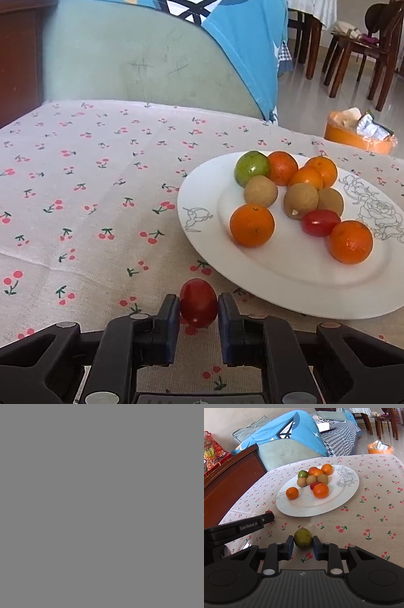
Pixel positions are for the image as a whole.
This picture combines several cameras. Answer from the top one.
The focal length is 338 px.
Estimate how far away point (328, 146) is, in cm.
40.9
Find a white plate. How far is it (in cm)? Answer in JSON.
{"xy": [314, 283], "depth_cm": 20.3}
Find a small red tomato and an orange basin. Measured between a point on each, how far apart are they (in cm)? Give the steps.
Small red tomato: pixel (197, 302), depth: about 14.3 cm
Orange basin: pixel (360, 132), depth: about 75.5 cm
Difference in the image plane: about 47.2 cm
Depth difference = 75.5 - 14.3 = 61.2 cm
Total distance = sqrt(difference in the image plane^2 + depth difference^2) = sqrt(47.2^2 + 61.2^2) = 77.3 cm
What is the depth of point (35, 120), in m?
0.37
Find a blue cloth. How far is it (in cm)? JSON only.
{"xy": [156, 2], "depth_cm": 34.6}
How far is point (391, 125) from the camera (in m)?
1.91
